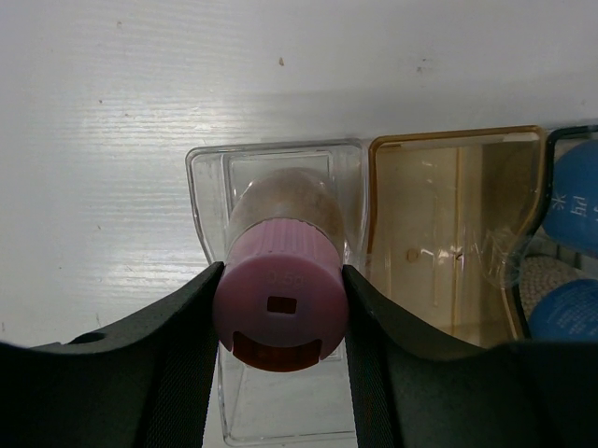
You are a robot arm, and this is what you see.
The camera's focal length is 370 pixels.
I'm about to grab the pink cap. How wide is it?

0.041 m.

